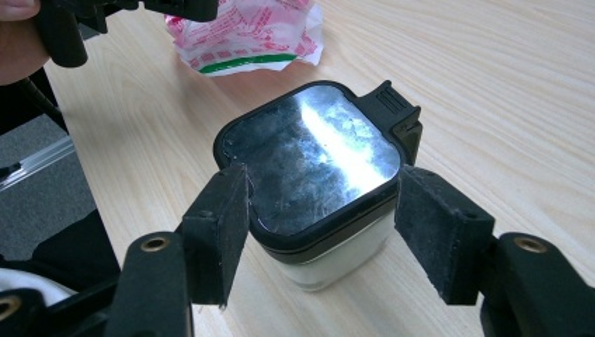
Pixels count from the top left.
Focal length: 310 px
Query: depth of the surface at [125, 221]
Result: ~230 millimeters
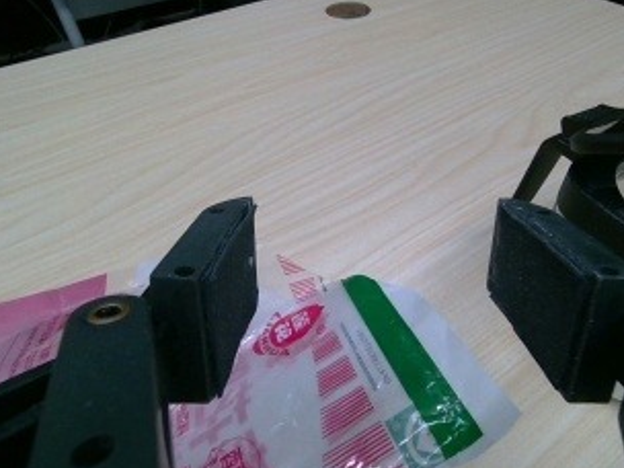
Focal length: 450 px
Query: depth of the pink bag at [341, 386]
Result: ~137 millimeters
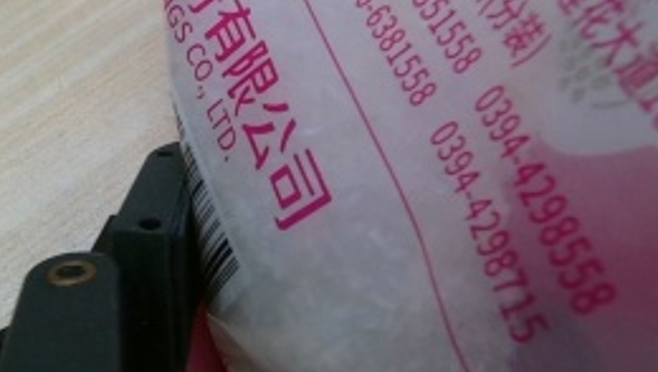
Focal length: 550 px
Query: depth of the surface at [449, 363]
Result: ~59 millimeters
